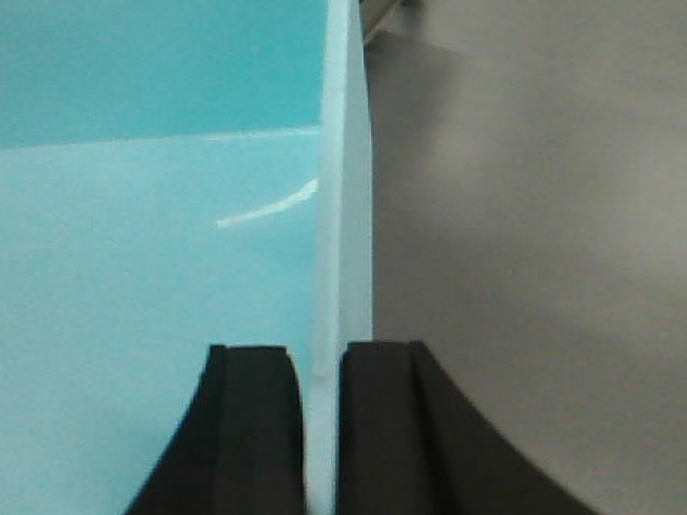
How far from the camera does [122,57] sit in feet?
1.151

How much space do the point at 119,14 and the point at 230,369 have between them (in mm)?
242

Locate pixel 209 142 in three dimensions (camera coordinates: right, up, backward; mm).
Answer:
(-87, 75, -471)

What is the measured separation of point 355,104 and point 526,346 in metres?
1.260

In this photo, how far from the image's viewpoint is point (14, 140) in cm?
49.8

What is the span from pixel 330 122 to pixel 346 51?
1.9 centimetres

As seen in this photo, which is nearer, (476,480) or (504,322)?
(476,480)

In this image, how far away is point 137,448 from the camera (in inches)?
8.94

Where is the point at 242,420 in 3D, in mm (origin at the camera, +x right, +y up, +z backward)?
(-13, -21, -99)

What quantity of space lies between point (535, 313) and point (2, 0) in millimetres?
1246

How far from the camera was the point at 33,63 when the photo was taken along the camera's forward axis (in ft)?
1.182

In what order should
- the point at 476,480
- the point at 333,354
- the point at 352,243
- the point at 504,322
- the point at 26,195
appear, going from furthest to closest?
1. the point at 504,322
2. the point at 26,195
3. the point at 352,243
4. the point at 333,354
5. the point at 476,480

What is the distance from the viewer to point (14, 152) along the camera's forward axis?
1.659 feet

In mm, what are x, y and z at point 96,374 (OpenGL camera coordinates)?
(-85, -40, -255)

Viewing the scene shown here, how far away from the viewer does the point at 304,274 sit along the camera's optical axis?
0.290m

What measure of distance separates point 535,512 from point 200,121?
402mm

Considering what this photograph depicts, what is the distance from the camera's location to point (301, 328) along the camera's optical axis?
0.838ft

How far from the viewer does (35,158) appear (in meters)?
0.485

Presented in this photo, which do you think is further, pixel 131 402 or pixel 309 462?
pixel 131 402

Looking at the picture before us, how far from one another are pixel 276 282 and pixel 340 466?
190 mm

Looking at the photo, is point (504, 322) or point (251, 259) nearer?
point (251, 259)

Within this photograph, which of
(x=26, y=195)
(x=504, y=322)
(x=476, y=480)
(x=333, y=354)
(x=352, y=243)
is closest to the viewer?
(x=476, y=480)

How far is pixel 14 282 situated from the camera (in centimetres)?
31.9
